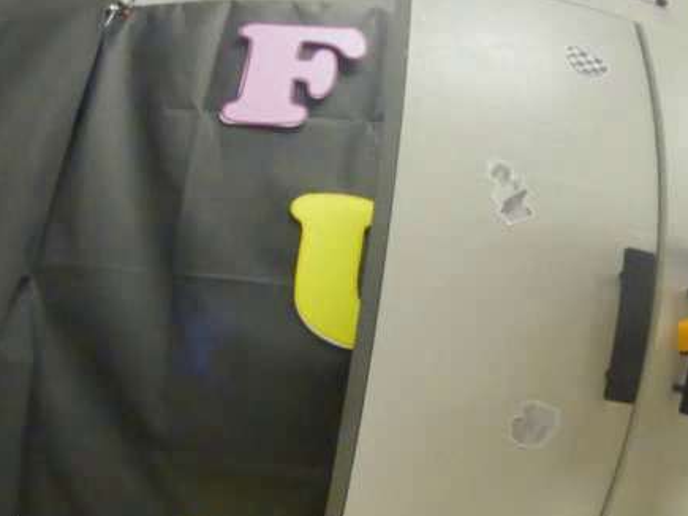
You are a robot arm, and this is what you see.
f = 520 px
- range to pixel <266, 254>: 1005 mm.
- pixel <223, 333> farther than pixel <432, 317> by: 516 mm.
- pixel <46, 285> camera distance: 928 mm.
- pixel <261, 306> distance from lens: 978 mm.
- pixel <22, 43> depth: 825 mm.
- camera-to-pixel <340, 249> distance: 999 mm.
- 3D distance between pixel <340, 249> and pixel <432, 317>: 563 mm.
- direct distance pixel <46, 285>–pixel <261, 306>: 463 mm.
